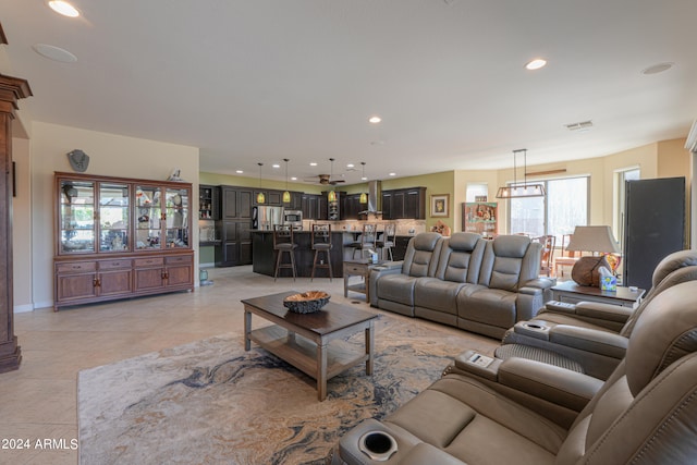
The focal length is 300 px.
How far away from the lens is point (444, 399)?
133cm

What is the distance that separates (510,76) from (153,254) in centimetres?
561

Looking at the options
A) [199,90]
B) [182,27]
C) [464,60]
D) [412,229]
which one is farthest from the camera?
[412,229]

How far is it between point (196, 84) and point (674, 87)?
5.10 metres

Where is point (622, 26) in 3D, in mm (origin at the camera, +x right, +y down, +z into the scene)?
(2032, -1527, 2250)

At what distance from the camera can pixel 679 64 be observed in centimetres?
279

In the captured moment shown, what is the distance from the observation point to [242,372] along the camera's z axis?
2543mm

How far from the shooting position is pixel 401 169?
813 cm

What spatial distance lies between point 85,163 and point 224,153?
2.23 m

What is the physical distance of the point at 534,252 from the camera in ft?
11.5

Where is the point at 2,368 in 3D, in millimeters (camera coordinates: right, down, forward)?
(-2912, 1147, 2555)

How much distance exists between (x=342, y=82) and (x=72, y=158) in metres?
4.27

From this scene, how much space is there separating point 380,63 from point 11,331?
400 cm

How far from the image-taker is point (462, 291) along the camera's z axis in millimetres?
3562

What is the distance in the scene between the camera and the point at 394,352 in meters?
2.96

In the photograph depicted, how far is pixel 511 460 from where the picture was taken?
3.28 ft

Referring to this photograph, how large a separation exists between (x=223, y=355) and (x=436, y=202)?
7219 mm

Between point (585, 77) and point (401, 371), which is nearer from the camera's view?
point (401, 371)

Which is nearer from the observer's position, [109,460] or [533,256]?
[109,460]

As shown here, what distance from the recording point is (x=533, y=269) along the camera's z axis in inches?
135

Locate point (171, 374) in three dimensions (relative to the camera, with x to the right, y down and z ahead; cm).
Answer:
(-147, 118, 253)

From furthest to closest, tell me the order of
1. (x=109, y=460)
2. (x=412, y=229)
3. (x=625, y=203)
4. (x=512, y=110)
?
(x=412, y=229) → (x=625, y=203) → (x=512, y=110) → (x=109, y=460)

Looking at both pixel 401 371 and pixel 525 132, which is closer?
pixel 401 371
